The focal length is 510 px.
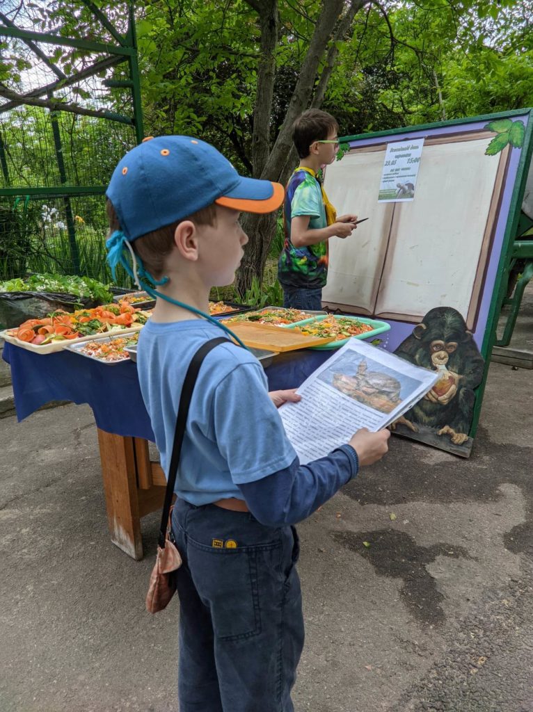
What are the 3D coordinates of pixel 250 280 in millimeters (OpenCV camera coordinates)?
(-193, -932, 6234)

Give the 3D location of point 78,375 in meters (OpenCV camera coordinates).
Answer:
(-0.83, 0.08, 2.24)

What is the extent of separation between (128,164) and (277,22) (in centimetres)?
581

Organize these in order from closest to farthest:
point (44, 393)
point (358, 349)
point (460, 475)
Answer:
point (358, 349), point (44, 393), point (460, 475)

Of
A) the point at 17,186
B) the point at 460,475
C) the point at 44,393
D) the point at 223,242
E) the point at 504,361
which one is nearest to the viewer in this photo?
the point at 223,242

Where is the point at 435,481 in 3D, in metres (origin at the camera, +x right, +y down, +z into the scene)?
(1.03, 0.76, 3.06)

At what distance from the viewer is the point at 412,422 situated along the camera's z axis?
11.7 ft

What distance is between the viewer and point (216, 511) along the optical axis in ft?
3.44

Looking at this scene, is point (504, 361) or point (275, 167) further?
point (275, 167)

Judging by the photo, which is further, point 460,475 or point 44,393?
point 460,475

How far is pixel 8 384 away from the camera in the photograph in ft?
14.3

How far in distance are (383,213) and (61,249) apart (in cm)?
360

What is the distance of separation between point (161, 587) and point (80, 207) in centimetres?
512

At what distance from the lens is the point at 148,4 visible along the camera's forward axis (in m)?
5.56

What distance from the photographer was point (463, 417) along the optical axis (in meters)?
3.32

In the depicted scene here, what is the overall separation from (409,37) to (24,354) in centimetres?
878

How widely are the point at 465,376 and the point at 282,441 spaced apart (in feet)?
8.82

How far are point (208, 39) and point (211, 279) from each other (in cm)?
614

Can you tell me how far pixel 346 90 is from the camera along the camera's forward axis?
815 centimetres

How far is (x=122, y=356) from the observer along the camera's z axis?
204 centimetres

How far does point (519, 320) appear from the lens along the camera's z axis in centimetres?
688

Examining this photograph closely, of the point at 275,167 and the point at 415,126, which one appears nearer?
the point at 415,126

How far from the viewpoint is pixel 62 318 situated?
2650 mm
